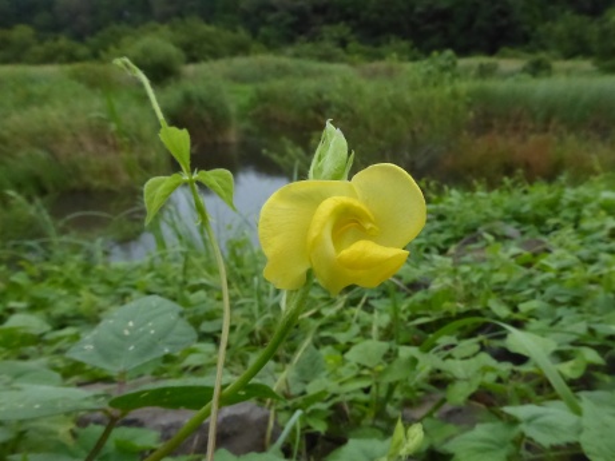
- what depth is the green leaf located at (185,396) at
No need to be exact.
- 0.25 m
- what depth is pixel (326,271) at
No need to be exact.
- 0.21 m
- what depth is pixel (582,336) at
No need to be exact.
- 0.36 m
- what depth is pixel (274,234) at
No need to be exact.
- 0.21 m
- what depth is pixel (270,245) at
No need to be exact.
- 0.21 m
